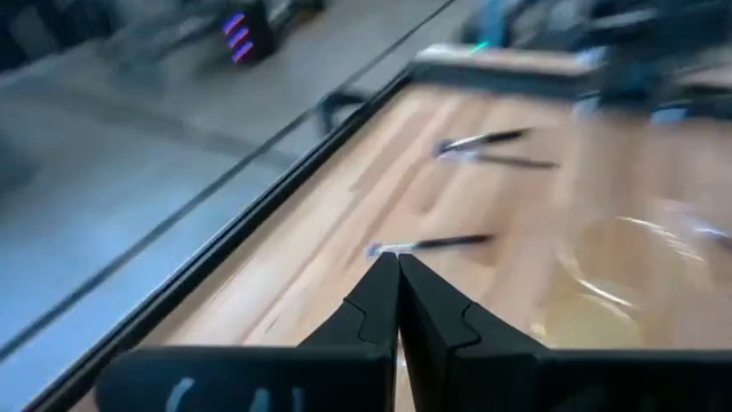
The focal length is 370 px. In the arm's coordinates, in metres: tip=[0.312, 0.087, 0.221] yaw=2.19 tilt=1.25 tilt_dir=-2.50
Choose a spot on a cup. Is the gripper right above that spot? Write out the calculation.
Cup: pixel (593, 318)
Spot straight below the gripper: below the image
Gap right in the image: about 0.167 m
Gap up in the image: about 0.118 m
Image right, in the arm's axes = (cos(yaw), sin(yaw)) = (cos(2.19), sin(2.19)) = (-0.580, 0.814)
Image up, in the arm's axes = (-sin(yaw), cos(yaw)) = (-0.814, -0.580)
Move = gap right * image right + gap up * image up = 0.167 * (-0.580, 0.814) + 0.118 * (-0.814, -0.580) = (-0.193, 0.067) m
Goal = tip + move = (0.312, 0.087) + (-0.193, 0.067) = (0.119, 0.154) m
Length of the move = sqrt((-0.193)^2 + 0.067^2) = 0.204 m
Lined up (within 0.02 m)? 0.204 >= 0.02, so no
